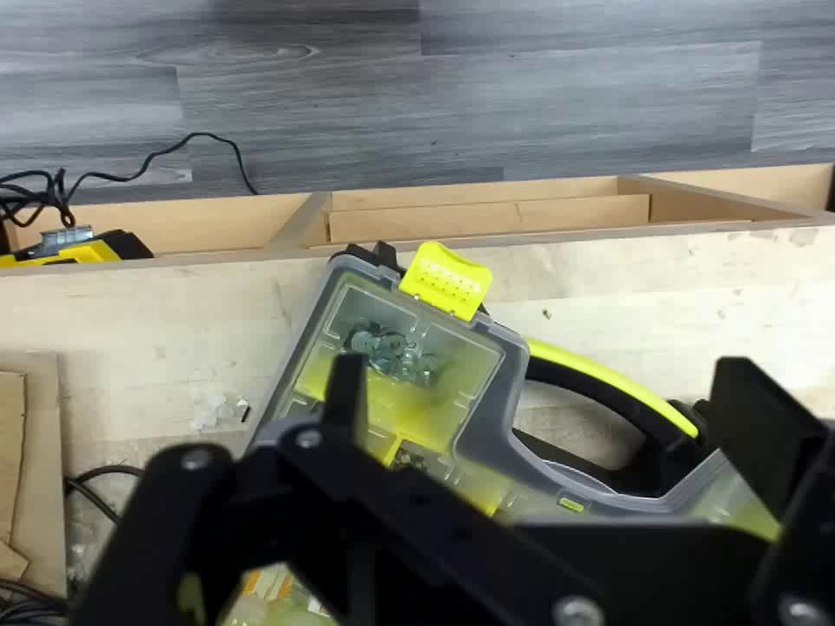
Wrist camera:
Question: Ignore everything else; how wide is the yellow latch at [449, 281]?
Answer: About 3 cm

